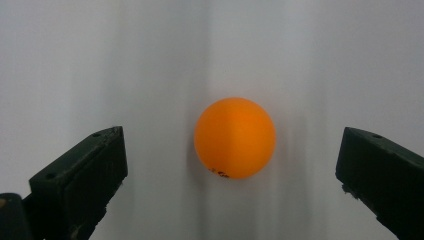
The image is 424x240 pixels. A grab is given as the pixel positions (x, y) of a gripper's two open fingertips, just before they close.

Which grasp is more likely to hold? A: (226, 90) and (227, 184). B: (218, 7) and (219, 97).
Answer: A

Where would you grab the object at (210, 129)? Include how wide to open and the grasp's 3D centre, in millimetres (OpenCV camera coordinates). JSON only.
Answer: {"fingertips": [[201, 95], [271, 181]], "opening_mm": 61, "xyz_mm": [13, 9, 122]}

